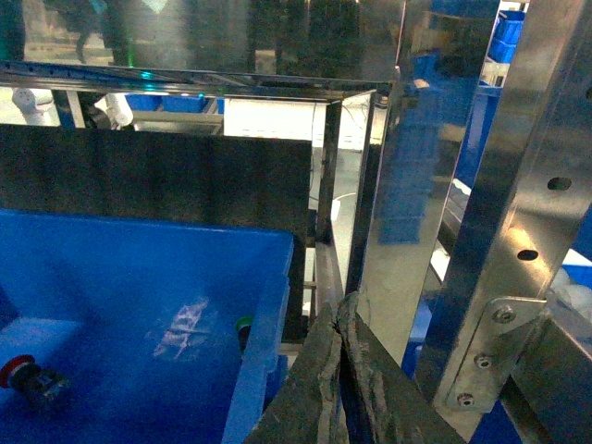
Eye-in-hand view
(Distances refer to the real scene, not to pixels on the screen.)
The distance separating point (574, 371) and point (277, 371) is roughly twenty centimetres.
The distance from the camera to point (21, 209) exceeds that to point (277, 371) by twenty-one centimetres.
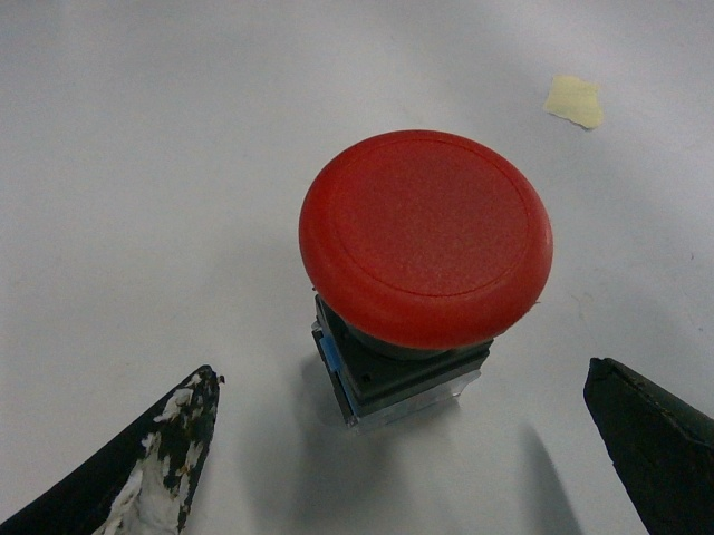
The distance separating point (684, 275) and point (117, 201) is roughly twenty centimetres.
